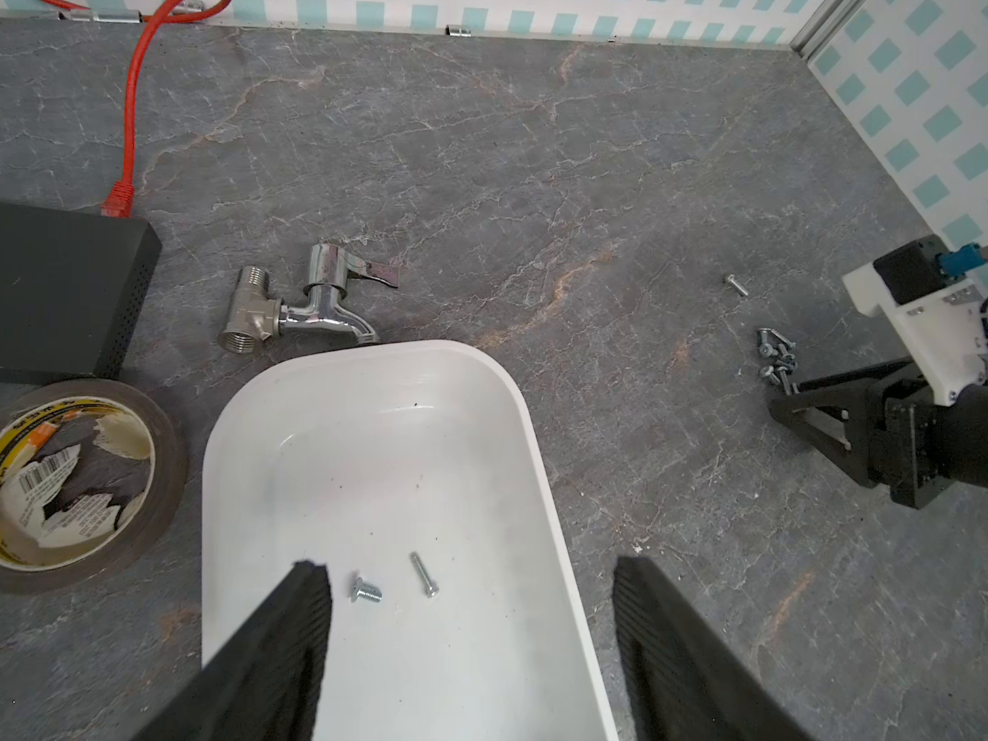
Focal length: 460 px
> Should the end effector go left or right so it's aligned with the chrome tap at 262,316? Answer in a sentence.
The answer is left.
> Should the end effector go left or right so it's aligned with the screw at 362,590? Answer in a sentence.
The answer is left.
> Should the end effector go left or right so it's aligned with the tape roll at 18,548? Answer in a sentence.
The answer is left.
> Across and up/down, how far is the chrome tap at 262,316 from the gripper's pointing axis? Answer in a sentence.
The gripper should go 12.8 cm left and 3.4 cm down.
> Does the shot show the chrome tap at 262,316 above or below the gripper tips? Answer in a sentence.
The chrome tap at 262,316 appears above the gripper tips in the shot.
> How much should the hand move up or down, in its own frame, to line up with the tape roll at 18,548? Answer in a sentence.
For the arm to point straight at the tape roll at 18,548, its up/down shift in the tool frame is 10.7 cm down.
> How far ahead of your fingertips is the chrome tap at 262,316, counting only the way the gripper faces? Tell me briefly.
Around 19.8 cm forward.
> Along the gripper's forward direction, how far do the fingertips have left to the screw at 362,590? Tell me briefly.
10.0 cm.
